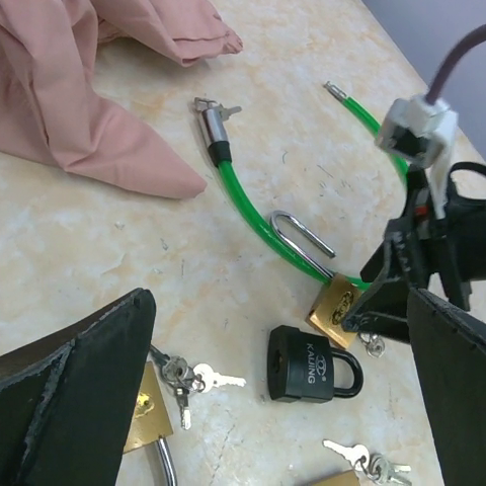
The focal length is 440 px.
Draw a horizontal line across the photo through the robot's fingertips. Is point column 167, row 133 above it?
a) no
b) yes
b)
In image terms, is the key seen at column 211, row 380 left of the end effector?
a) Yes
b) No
a)
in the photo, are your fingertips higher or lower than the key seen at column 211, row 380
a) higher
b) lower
a)
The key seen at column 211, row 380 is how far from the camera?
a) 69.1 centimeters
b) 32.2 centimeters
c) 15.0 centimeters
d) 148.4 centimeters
b)
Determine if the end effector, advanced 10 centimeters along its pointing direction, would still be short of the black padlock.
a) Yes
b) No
b)
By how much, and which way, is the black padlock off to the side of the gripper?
Right 1.6 centimeters
